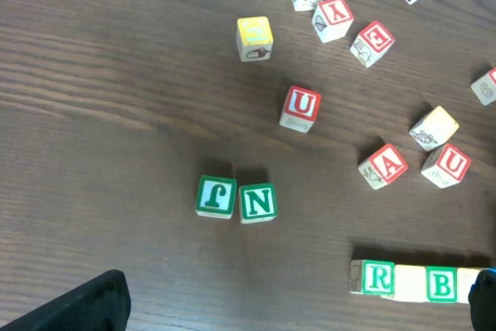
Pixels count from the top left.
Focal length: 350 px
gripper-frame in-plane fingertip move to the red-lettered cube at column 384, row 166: 8 cm to the right; 7 cm down.
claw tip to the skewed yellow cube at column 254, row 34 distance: 29 cm.
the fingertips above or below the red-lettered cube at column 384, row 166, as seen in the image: Below.
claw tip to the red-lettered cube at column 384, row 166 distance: 25 cm.
